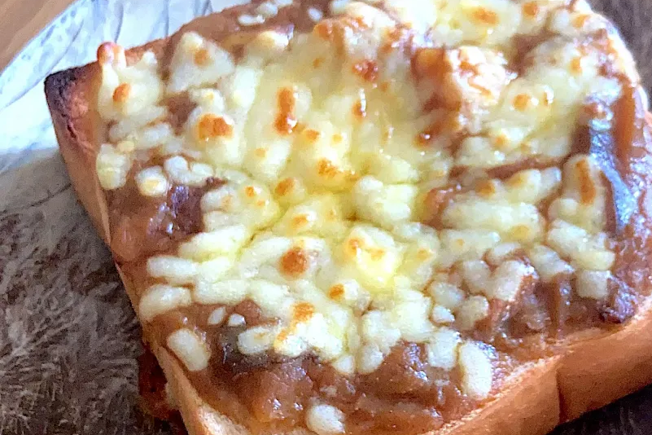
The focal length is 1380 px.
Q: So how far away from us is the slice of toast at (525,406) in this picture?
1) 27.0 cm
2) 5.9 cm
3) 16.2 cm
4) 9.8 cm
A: 1) 27.0 cm
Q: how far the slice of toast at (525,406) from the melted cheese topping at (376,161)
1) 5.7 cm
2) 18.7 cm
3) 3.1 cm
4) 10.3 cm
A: 1) 5.7 cm
